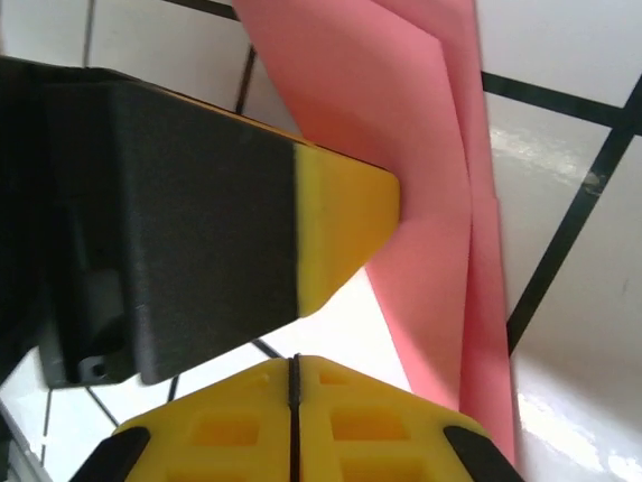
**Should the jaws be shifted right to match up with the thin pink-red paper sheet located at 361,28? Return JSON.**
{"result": true}

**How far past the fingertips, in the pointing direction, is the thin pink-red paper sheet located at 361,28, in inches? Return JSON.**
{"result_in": 2.3}

